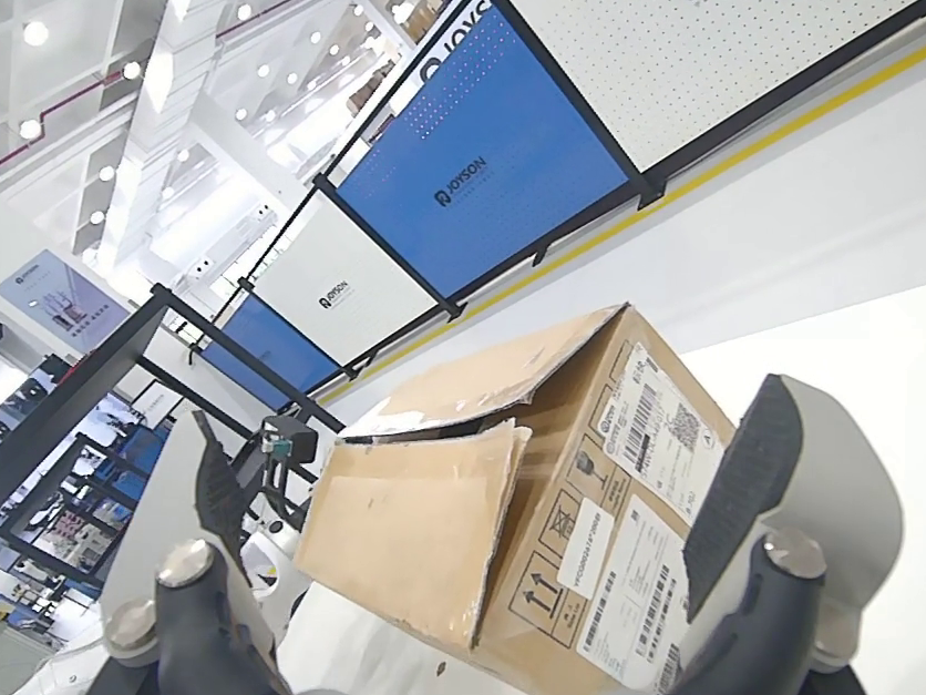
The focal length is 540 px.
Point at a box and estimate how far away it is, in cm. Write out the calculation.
Position in the image: (566, 431)
Edge pixels: (456, 655), (630, 307)
Apparent size = sqrt((630 - 456)^2 + (655 - 307)^2) = 389 px
Physical size: about 23.0 cm
Distance from the camera = focal length * physical size / apparent size = 540 * 23.0 / 389 = 31.9 cm
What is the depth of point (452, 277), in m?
3.193
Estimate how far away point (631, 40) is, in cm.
202.8
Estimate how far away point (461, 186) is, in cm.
271.5
